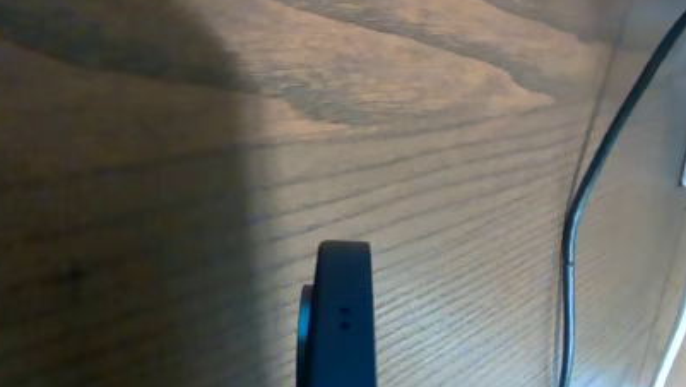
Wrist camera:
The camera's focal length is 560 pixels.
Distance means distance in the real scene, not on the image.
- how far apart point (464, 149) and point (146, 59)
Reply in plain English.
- Around 3.8 in.
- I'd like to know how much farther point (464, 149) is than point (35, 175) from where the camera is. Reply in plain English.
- It's 3.2 in farther away.
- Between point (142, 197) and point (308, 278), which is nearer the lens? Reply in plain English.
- The closer one is point (142, 197).
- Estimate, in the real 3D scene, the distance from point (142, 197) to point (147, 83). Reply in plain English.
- approx 0.7 in
